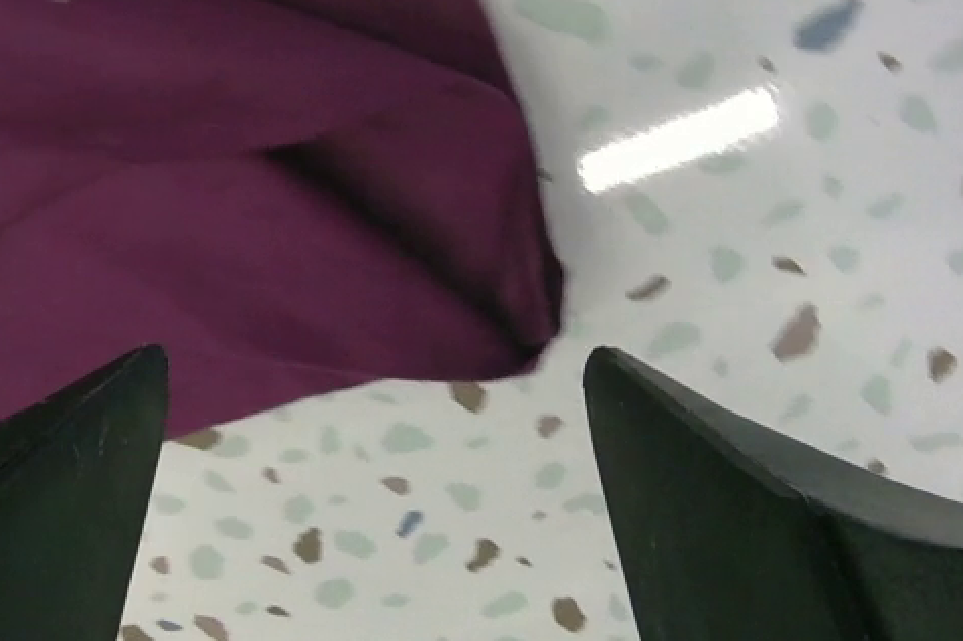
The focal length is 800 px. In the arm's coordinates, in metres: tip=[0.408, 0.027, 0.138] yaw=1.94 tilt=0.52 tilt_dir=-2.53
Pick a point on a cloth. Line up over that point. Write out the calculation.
Cloth: at (85, 136)
Where the gripper would land: (431, 185)
Offset right in the image: about -0.108 m
Offset up in the image: about 0.018 m
Image right, in the arm's axes = (cos(yaw), sin(yaw)) = (cos(1.94), sin(1.94)) = (-0.361, 0.933)
Image up, in the arm's axes = (-sin(yaw), cos(yaw)) = (-0.933, -0.361)
Move = offset right * image right + offset up * image up = -0.108 * (-0.361, 0.933) + 0.018 * (-0.933, -0.361) = (0.022, -0.107) m
New position = tip + move = (0.408, 0.027) + (0.022, -0.107) = (0.430, -0.080) m
Distance to move = sqrt(0.022^2 + (-0.107)^2) = 0.109 m
Lined up already (within 0.02 m)? 0.109 >= 0.02, so no
